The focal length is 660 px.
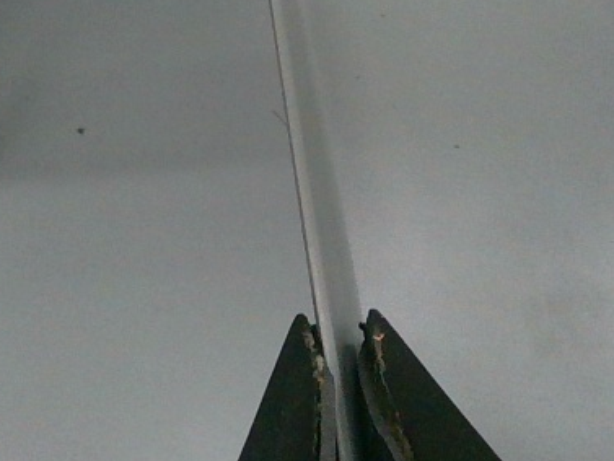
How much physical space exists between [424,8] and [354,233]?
66 millimetres

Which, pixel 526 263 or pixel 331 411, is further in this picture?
pixel 526 263

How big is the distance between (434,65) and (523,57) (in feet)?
0.068

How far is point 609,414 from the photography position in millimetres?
112

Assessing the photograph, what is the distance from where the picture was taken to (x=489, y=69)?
141 mm

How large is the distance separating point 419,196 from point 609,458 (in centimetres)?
5.2

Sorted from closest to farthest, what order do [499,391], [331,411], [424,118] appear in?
[331,411] → [499,391] → [424,118]

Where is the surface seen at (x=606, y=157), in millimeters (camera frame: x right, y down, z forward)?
(57, -14, 127)

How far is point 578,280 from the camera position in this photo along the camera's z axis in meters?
0.116

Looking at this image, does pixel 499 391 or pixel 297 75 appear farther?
pixel 297 75

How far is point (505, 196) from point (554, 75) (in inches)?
1.44

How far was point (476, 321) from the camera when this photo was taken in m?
0.112

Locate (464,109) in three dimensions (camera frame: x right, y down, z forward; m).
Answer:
(0.032, -0.025, 0.133)

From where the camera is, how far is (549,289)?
0.380 feet

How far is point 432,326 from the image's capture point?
10.8 centimetres

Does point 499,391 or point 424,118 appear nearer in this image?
point 499,391

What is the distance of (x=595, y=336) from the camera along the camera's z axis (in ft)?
0.375

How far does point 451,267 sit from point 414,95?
0.131ft

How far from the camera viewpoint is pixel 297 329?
0.088 meters

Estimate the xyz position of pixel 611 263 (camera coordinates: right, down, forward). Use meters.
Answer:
(0.053, 0.005, 0.117)

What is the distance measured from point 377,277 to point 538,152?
43mm

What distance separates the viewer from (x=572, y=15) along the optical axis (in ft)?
0.499

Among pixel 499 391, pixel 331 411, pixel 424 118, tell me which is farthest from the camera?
pixel 424 118
